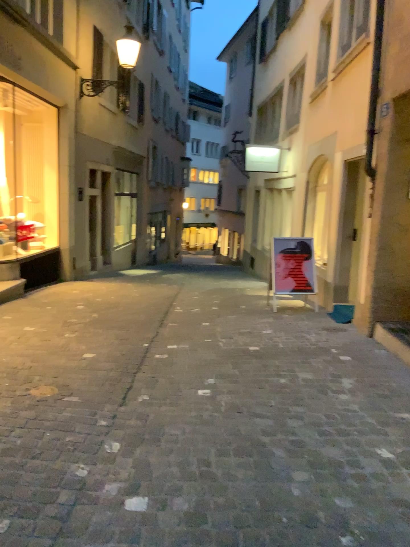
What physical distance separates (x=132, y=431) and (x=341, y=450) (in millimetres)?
1237

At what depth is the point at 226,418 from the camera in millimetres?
2980

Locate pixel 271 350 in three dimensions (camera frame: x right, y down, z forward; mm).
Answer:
(670, 829, 4523)

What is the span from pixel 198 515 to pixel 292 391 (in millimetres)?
1644

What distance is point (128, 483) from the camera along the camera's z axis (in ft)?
7.31

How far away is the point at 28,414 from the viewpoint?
113 inches

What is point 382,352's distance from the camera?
4426mm

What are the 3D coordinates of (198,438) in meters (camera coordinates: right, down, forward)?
(-0.03, 1.02, 2.70)

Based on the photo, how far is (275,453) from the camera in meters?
2.56

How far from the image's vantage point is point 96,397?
3215mm

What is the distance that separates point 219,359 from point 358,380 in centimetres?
124

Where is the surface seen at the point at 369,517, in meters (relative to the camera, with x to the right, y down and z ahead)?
(0.74, 1.12, 2.03)

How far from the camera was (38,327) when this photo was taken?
4930mm

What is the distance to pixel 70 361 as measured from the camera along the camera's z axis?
12.9ft

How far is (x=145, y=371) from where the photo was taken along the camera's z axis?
150 inches

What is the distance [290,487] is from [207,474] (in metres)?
0.42
